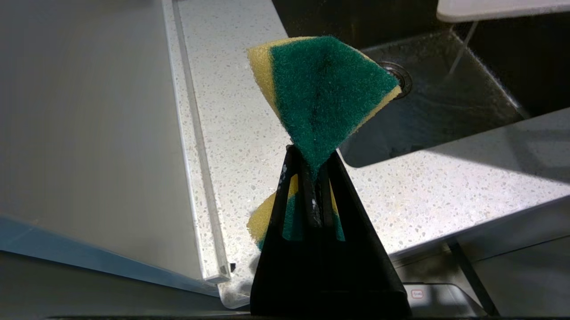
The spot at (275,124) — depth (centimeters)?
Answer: 30.0cm
